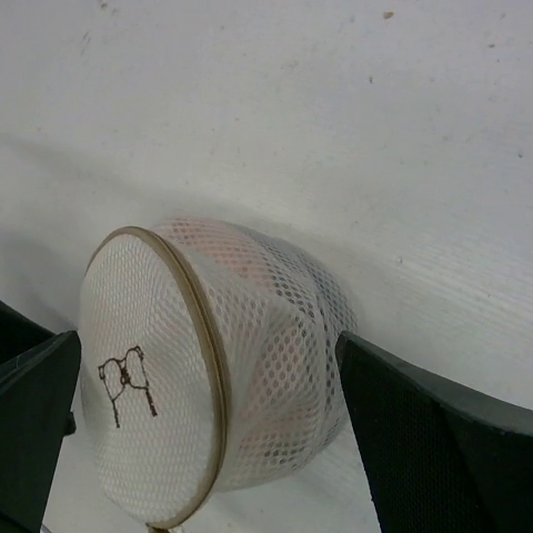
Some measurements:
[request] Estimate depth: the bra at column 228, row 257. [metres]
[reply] About 0.233 metres.
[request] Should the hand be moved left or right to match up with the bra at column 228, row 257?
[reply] I'd say right.
